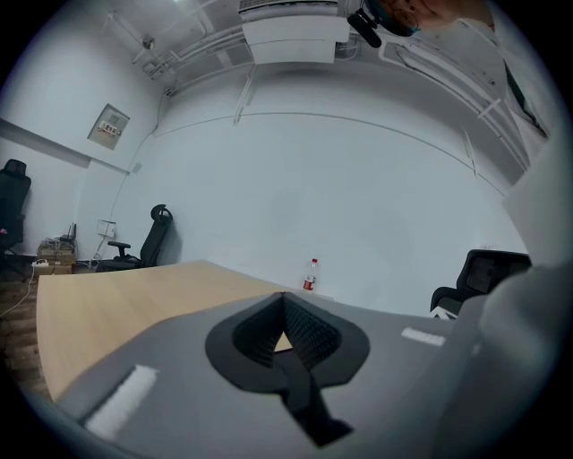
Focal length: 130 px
what is distance of the bottle at pixel (310, 275) to the camera
(in millimetres) Roughly is fine.
Answer:
~798 millimeters
Are the camera and point (339, 145) more than 1500 millimeters apart? (yes/no)
Answer:
No
what depth is point (402, 221) at
(in millimetres) Roughly is fine.
Answer:
~785 millimeters
Point (385, 253) is how far from the camera in millimetres? Roughly is fine.
Answer:
~787 millimeters
Compute the depth difference, point (215, 134) minus point (400, 238). (in millimetres) Roughly is fine.
Answer:
~354 millimeters
Give me the range from the camera to point (400, 264). (in millimetres) Roughly is fine.
Answer:
~757 millimeters
How far back from the lens is point (203, 236) in millimetres? Roughly is fine.
Answer:
~1022 millimeters
How far does point (400, 264) sit from the bottle at pixel (310, 275) in millimetres? Roughly is fine.
Answer:
~654 millimeters
